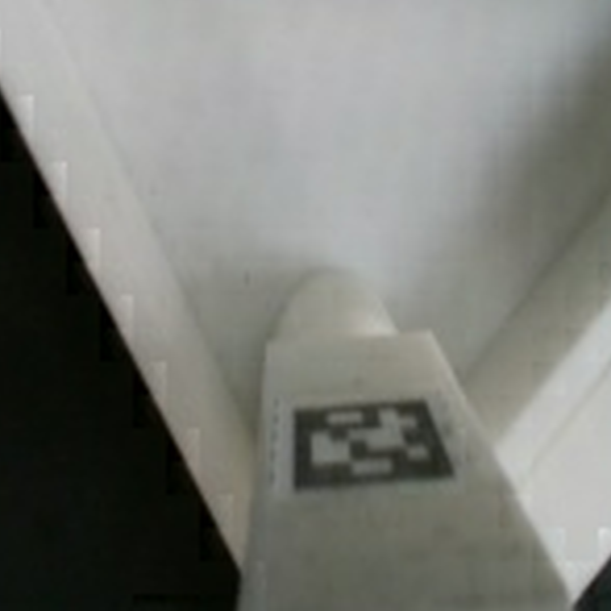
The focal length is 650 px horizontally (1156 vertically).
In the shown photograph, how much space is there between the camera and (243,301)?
15.1 cm

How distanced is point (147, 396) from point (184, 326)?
0.77 inches

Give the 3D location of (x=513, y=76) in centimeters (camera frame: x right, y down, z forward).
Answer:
(4.8, -3.0, 14.9)

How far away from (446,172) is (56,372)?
0.09m

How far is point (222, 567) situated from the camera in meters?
0.16

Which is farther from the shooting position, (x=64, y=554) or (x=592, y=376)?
(x=64, y=554)

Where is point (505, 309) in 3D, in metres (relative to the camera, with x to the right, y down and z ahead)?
(0.048, 0.001, 0.155)

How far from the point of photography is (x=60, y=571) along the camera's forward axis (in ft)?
0.52

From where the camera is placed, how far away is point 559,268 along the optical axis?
152 mm

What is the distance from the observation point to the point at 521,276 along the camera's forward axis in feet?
0.51

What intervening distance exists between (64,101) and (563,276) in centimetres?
10.8

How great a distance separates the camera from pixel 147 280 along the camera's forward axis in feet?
0.42

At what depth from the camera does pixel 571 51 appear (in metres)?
0.15

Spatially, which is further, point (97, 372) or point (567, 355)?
point (97, 372)

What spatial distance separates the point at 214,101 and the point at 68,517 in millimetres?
64

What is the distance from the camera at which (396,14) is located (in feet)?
0.48

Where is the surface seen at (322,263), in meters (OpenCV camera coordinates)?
(0.004, -0.005, 0.151)

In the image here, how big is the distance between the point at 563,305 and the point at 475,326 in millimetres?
21

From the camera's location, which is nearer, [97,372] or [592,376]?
[592,376]

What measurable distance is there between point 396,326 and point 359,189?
2.1 centimetres

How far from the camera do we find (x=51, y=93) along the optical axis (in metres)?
0.12
